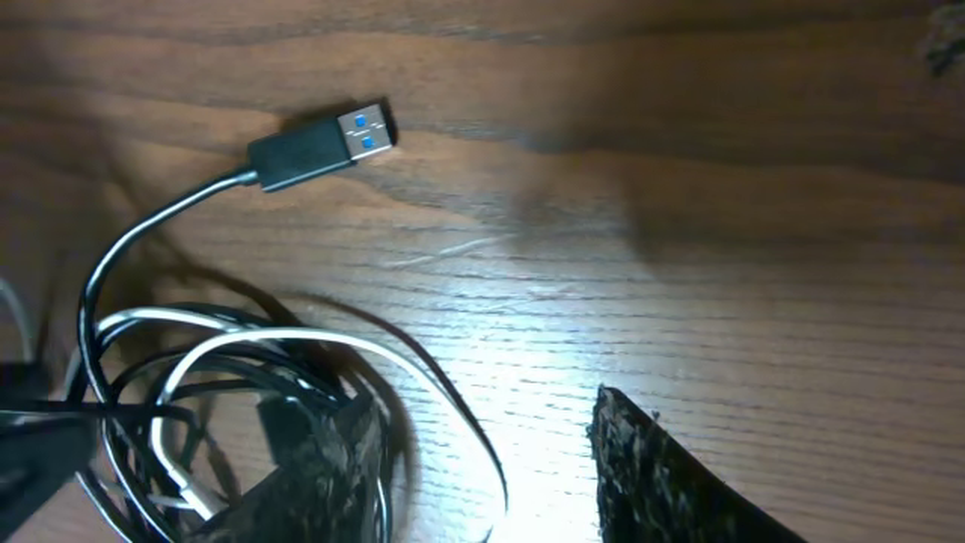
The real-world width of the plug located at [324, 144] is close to 0.6 inches.
